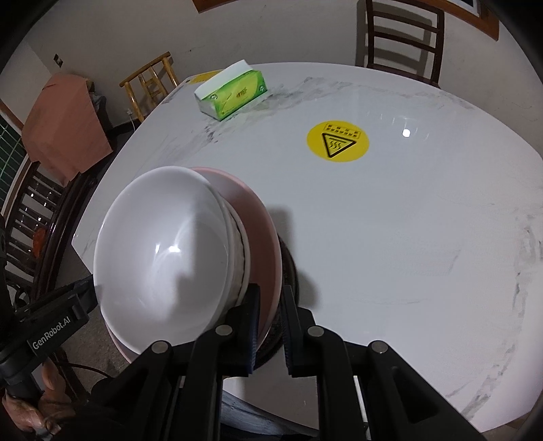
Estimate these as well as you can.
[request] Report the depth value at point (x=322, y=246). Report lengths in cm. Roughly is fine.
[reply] 23cm
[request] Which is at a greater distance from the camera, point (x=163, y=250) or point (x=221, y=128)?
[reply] point (x=221, y=128)
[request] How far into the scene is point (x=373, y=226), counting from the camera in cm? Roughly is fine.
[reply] 22cm
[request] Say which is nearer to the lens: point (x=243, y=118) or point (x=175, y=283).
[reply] point (x=175, y=283)
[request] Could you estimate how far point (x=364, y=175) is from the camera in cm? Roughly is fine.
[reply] 25cm
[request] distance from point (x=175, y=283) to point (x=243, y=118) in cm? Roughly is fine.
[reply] 34cm
